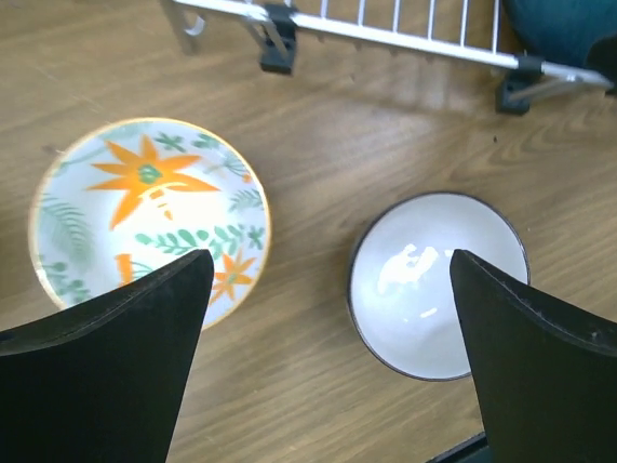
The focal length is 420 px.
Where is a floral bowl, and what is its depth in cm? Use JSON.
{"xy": [145, 192], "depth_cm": 26.3}
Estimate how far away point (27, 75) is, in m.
0.277
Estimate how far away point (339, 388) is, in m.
0.300
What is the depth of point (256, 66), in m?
0.302
